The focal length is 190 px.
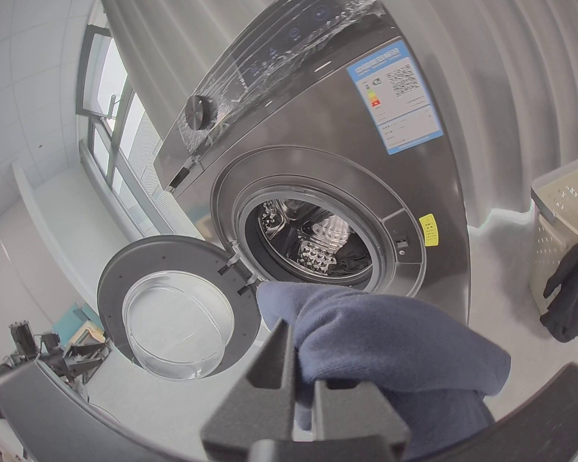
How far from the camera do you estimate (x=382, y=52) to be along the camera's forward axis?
0.132 metres

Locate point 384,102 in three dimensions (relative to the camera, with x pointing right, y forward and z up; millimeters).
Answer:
(101, 164, 135)

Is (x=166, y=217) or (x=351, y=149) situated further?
(x=166, y=217)

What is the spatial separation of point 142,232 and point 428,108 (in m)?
3.701

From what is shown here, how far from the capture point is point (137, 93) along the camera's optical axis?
0.938 metres

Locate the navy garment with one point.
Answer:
(396, 343)

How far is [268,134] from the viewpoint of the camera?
250mm

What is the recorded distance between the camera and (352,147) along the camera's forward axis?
0.699 ft

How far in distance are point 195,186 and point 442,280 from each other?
51.9 centimetres

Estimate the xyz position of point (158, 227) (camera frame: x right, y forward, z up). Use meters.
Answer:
(-1.799, 2.398, 0.012)

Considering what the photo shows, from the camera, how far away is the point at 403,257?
0.928ft

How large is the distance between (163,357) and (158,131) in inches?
51.50

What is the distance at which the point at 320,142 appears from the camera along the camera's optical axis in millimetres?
228

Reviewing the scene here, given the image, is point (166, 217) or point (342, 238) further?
point (166, 217)

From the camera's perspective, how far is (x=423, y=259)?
26.4 cm

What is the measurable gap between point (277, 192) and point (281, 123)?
0.372 ft

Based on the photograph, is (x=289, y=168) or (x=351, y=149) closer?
(x=351, y=149)

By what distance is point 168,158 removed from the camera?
38.6 centimetres
